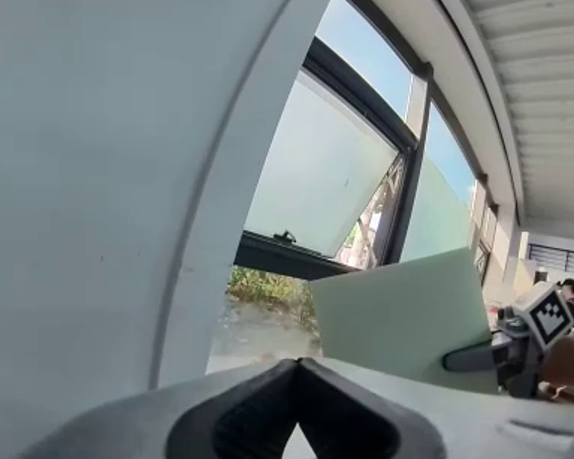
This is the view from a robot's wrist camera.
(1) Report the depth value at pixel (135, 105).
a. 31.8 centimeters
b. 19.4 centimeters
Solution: a.
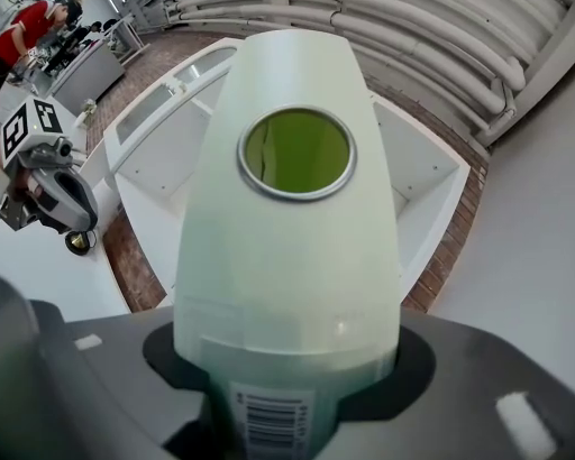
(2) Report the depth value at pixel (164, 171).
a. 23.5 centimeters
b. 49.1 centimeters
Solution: b.
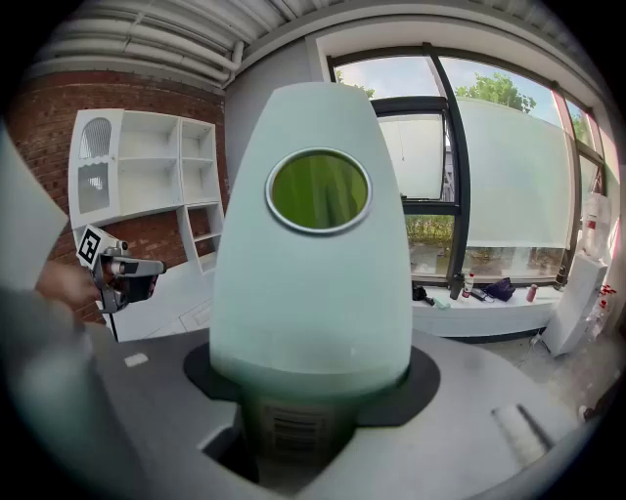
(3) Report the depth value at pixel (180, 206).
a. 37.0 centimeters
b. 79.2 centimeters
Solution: b.
